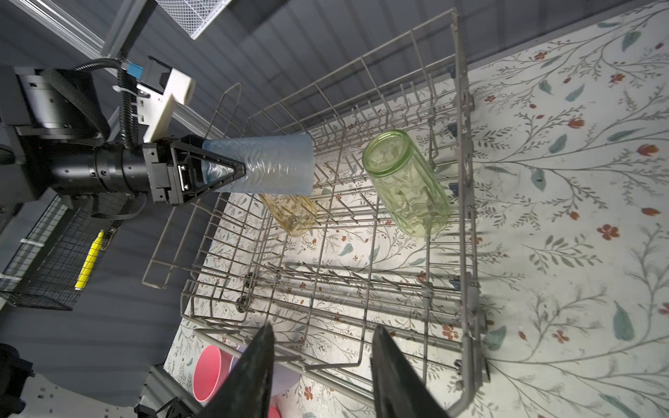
Operator: In this picture, how far from the camera is the surface at (x=369, y=308)? Reply in plain English.
Robot: Depth: 15.4 inches.
Operator: between the surface at (x=493, y=315) and the surface at (x=64, y=302) which is further from camera
Reply in plain English.
Robot: That would be the surface at (x=64, y=302).
Operator: How far back from the lens is the surface at (x=432, y=253)? Reply in plain English.
Robot: Roughly 14.4 inches from the viewpoint.
Operator: Guess how far the surface at (x=223, y=152) is from the lens. Reply in plain English.
Robot: Roughly 11.9 inches.
Operator: quick check: the surface at (x=450, y=345) or the surface at (x=119, y=383) closer to cam? Reply in plain English.
Robot: The surface at (x=450, y=345) is in front.
Operator: Estimate, in the real 3D scene, the distance from the surface at (x=223, y=152) to the surface at (x=432, y=253). Reply in plain English.
Robot: Around 13.2 inches.
